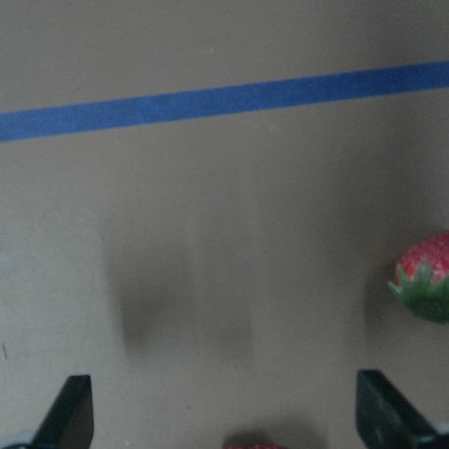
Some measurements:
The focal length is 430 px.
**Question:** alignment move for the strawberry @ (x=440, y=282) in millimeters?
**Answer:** right: 74, up: 39

